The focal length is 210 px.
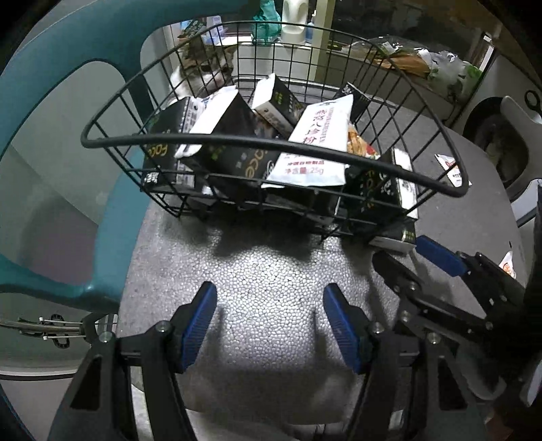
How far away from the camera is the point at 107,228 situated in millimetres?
221

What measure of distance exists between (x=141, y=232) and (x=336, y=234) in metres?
0.177

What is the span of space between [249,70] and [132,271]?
0.867m

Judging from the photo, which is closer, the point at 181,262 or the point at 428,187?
the point at 428,187

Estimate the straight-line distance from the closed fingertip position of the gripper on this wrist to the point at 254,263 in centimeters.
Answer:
3.5

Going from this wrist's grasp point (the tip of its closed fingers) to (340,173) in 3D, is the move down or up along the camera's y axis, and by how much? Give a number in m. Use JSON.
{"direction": "up", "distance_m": 0.064}

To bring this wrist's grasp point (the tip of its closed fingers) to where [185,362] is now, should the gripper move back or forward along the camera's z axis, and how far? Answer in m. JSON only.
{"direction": "back", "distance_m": 0.064}

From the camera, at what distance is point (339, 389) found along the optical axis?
12.2 cm

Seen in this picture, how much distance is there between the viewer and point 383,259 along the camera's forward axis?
0.138m

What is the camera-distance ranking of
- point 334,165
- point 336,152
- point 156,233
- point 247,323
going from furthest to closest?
1. point 156,233
2. point 247,323
3. point 334,165
4. point 336,152

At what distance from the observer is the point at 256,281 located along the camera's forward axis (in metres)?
0.157

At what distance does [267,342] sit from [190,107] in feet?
0.556

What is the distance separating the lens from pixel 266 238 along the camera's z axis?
0.171 metres

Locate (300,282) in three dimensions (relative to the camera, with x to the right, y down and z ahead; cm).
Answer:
(2.5, 4.0, 15.8)

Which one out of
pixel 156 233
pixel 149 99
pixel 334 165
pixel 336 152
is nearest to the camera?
pixel 336 152

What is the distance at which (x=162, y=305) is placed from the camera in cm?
14.5

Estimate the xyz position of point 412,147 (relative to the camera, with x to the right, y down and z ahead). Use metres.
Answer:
(0.211, -0.123, 0.233)

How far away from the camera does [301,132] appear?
0.144m

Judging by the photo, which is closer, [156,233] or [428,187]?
[428,187]

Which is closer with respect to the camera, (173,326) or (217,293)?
(173,326)

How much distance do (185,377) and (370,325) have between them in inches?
5.53

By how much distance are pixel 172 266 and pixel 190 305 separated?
77mm

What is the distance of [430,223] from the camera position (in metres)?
0.184

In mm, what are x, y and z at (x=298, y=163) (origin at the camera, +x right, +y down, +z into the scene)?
(17, -39, 115)

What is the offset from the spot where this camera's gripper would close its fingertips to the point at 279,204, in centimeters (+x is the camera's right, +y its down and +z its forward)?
(0.7, -5.2, 0.3)

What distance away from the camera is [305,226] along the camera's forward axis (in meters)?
0.172

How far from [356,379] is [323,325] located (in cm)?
5.8
